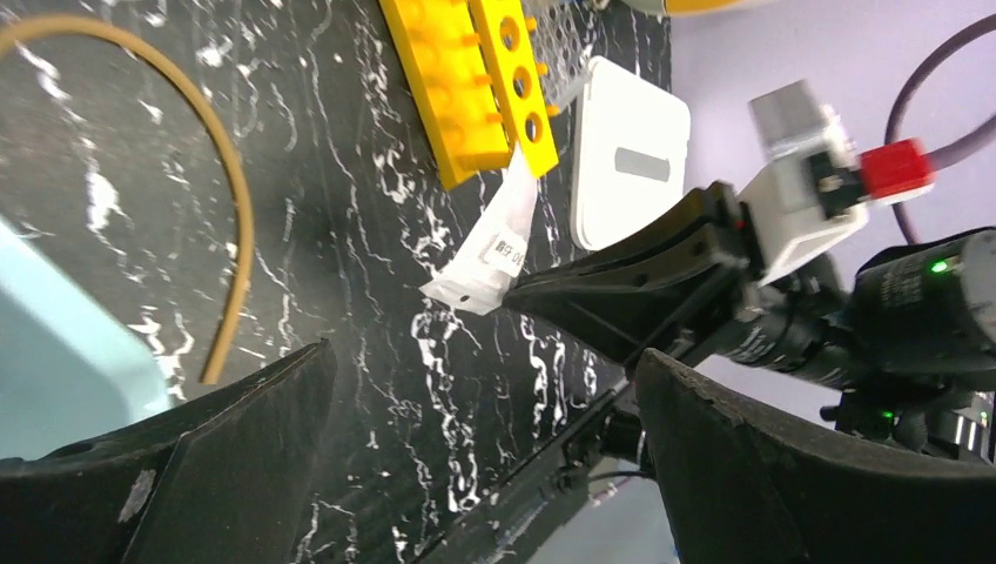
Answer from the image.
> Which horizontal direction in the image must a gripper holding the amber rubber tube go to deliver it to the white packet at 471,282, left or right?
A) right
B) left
A
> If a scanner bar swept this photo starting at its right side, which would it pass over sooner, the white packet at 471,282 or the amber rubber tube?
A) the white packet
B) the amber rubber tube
A
